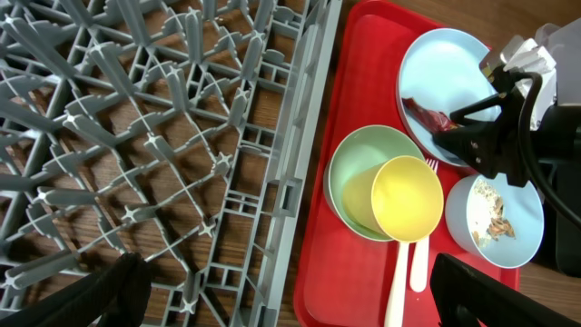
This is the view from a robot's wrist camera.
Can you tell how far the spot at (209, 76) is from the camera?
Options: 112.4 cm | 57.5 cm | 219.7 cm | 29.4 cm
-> 29.4 cm
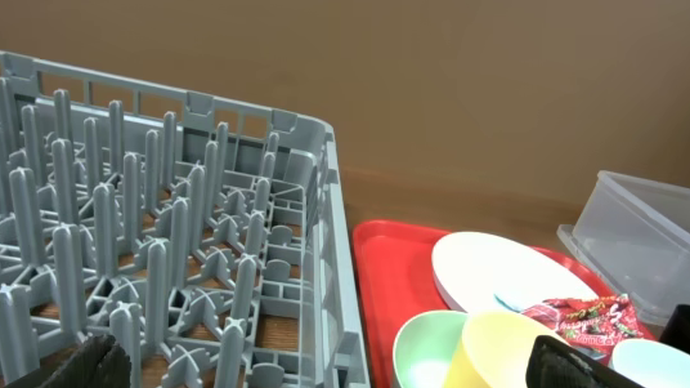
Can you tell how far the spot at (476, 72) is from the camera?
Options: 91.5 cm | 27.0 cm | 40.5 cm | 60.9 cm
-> 60.9 cm
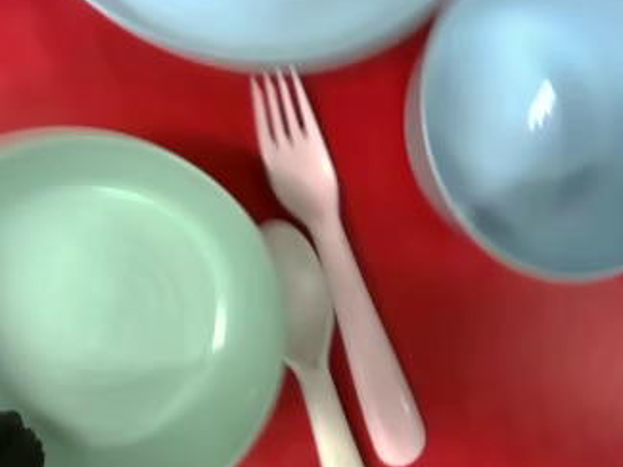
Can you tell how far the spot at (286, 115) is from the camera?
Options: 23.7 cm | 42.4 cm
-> 23.7 cm
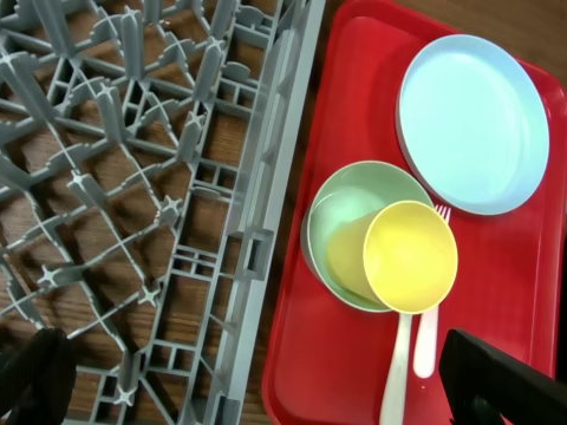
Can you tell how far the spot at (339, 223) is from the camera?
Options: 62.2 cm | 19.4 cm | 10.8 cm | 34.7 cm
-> 34.7 cm
